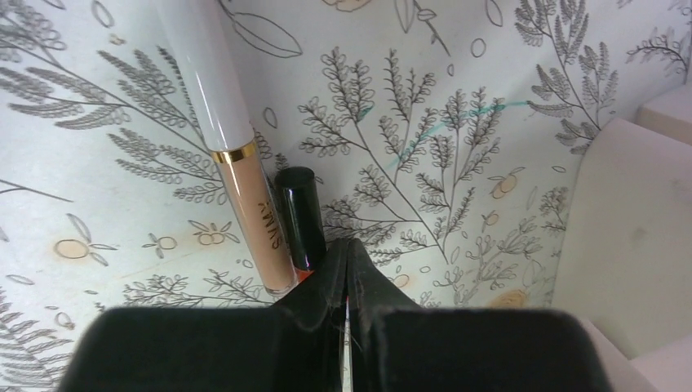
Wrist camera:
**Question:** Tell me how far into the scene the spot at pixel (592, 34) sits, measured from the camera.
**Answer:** Depth: 0.134 m.

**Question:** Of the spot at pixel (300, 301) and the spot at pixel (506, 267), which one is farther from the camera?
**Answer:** The farther one is the spot at pixel (506, 267).

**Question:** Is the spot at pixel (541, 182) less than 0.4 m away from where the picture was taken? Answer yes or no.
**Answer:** Yes.

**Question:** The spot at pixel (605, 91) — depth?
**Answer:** 0.153 m, roughly.

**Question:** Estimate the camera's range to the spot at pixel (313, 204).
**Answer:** It's roughly 0.121 m from the lens.

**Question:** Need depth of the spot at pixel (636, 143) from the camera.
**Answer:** 0.151 m.

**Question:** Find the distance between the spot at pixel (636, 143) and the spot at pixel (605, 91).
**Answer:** Close to 0.026 m.

